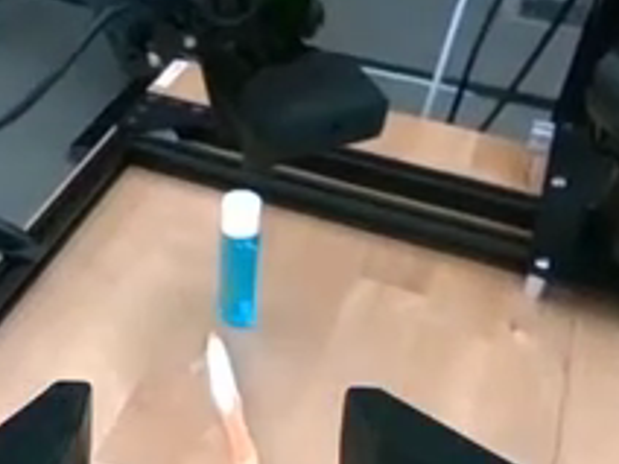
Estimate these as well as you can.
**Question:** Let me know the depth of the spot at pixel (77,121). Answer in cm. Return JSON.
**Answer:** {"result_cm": 239.5}

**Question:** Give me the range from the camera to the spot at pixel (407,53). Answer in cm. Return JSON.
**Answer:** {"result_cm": 290.9}

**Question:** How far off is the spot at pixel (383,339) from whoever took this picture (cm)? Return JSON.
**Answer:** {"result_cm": 62.2}

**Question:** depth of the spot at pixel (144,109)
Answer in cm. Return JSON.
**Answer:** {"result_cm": 76.8}

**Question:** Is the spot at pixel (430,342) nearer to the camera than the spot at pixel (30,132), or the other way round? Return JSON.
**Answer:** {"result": "spot at pixel (430,342)"}

